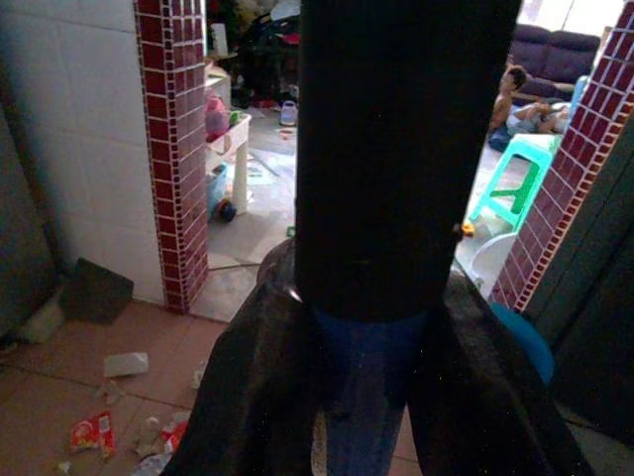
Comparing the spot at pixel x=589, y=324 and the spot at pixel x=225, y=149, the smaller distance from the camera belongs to the spot at pixel x=589, y=324.
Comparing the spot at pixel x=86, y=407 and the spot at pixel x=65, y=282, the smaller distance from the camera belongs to the spot at pixel x=86, y=407.
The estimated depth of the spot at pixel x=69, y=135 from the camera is 938mm.
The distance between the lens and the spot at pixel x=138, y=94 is 854mm.
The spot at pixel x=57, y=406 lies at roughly 871mm from the camera.
